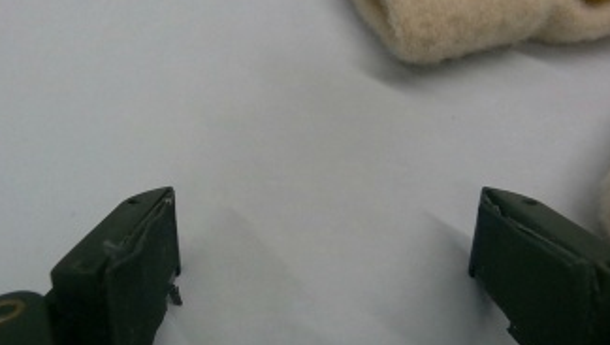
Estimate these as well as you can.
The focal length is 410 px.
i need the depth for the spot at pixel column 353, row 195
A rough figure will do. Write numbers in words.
Four inches
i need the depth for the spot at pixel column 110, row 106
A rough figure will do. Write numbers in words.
Five inches
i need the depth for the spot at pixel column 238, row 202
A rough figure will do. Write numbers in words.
Four inches
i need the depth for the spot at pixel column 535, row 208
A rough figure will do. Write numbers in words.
Three inches
